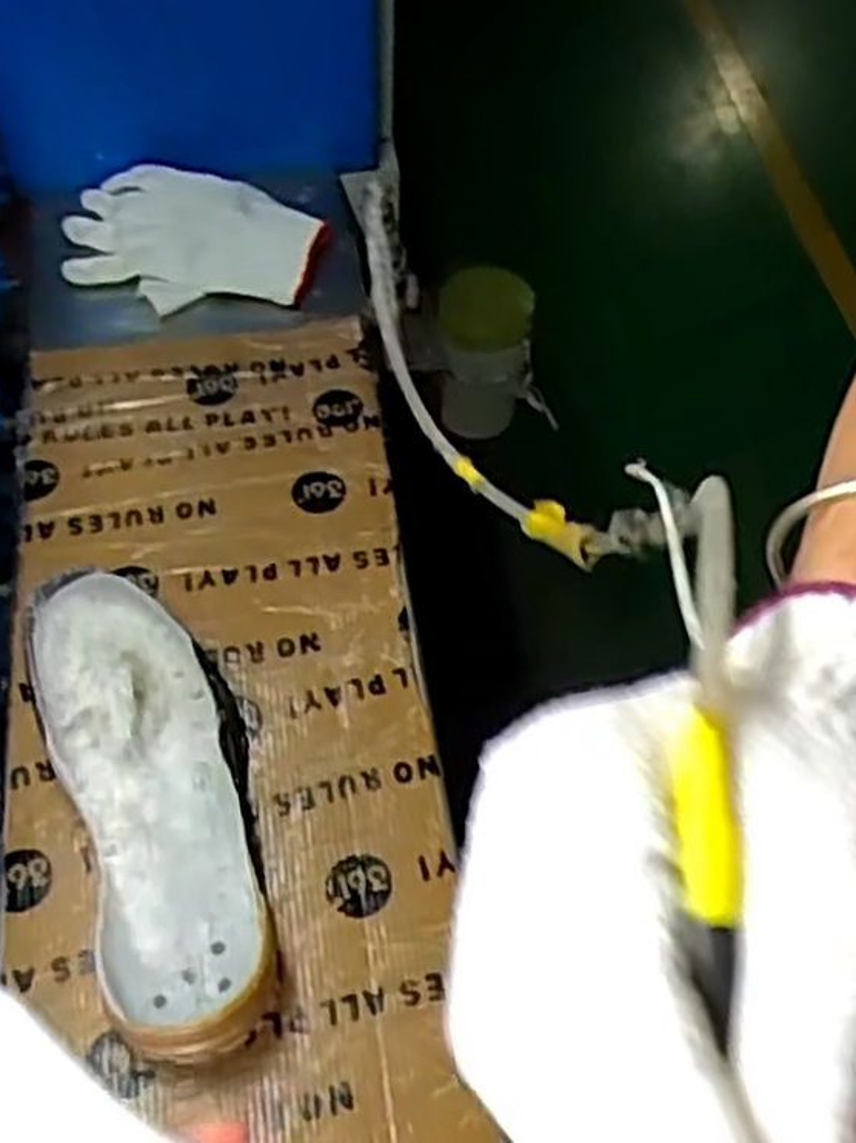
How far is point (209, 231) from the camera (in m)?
0.847
